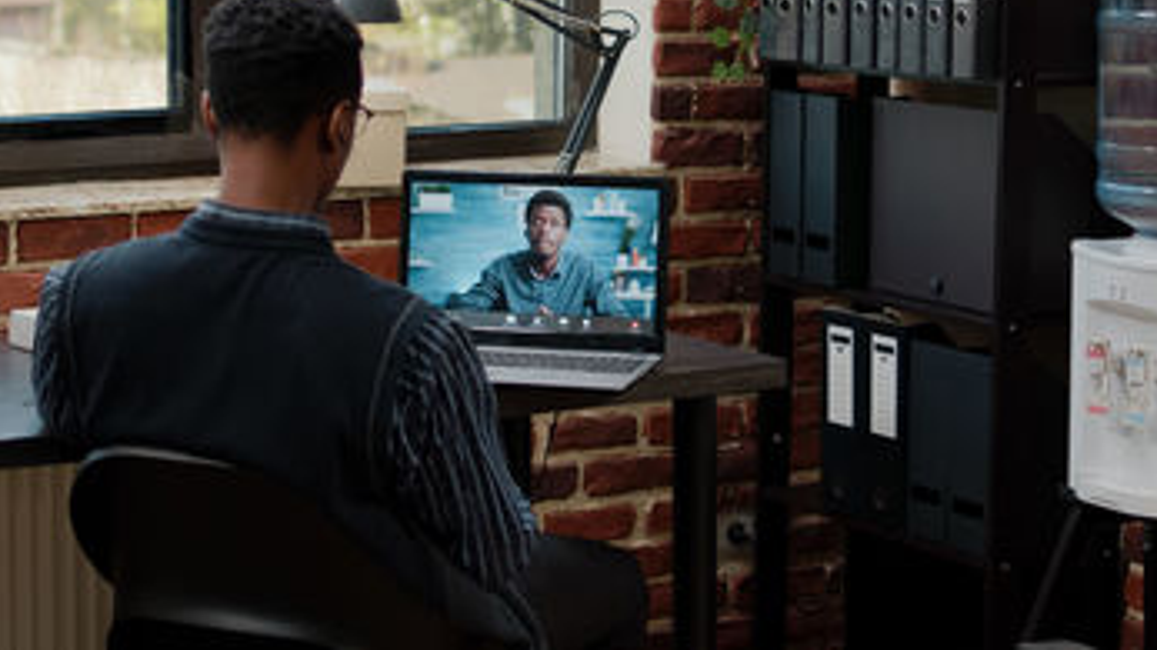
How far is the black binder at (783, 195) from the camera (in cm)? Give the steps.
Endpoints: (784, 89), (782, 277)
Actual span: about 30.2 cm
Span in the image = sqrt((784 - 782)^2 + (277 - 89)^2) = 188 px
Focal length: about 2480 px
Distance from the camera = focal length * actual span / span in the image = 2480 * 30.2 / 188 = 398.4 cm
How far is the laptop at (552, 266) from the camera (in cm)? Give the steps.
Endpoints: (399, 274), (666, 274)
Actual span: about 36.0 cm
Span in the image = 666 - 399 = 267 px
Distance from the camera = focal length * actual span / span in the image = 2480 * 36.0 / 267 = 334.4 cm
